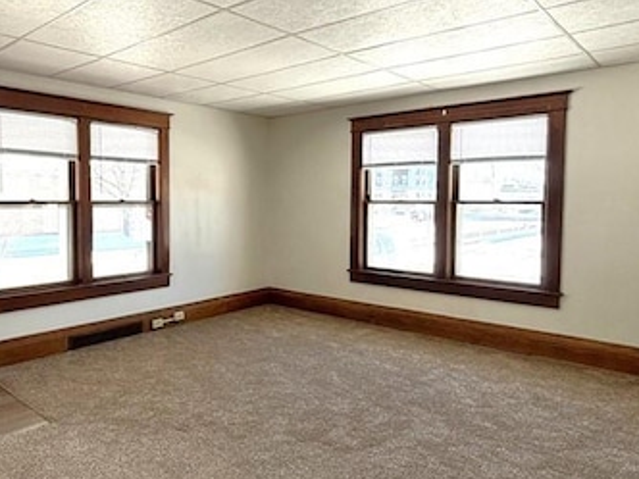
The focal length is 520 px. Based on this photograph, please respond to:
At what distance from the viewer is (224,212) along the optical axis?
629 cm

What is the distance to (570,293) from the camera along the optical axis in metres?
5.06

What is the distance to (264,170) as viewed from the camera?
6832mm

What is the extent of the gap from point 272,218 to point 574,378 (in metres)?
3.68

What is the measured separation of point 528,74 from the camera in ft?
16.3

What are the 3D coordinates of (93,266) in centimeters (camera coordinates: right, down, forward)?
(-221, 26, 477)

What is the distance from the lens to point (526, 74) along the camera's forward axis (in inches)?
195

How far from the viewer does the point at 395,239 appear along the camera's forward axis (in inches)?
238

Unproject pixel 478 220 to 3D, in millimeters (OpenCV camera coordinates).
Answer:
(1460, -197, 5522)

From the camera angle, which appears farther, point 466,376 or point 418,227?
point 418,227

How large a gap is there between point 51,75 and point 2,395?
8.79 feet

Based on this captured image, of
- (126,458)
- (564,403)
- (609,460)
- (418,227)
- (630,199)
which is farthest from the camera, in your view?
(418,227)

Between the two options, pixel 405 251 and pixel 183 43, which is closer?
pixel 183 43

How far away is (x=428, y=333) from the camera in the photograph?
5.73 metres

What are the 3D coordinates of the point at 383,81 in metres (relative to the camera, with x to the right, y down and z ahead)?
(0.54, -1.47, 5.03)

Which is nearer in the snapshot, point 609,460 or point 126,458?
point 126,458

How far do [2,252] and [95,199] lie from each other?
1016mm

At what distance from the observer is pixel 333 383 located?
4148 millimetres

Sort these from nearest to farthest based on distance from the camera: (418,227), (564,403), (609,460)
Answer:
(609,460) → (564,403) → (418,227)

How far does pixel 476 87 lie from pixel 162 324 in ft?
12.9

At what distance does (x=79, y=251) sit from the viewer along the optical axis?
4.63 m

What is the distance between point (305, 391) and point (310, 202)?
302 centimetres

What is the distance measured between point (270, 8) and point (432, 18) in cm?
101
